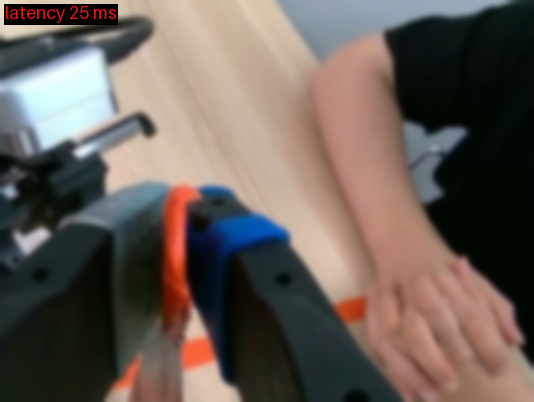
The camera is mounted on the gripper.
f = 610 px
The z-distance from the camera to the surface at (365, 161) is 23.8 inches.
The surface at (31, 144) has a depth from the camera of 7.6 inches.
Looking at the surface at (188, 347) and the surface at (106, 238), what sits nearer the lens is the surface at (106, 238).
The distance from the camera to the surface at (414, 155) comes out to 37.5 inches.
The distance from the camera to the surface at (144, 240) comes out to 4.5 inches.
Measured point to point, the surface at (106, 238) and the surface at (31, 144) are 4.3 inches apart.
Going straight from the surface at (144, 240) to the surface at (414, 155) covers 34.6 inches.
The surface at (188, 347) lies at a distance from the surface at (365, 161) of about 10.6 inches.
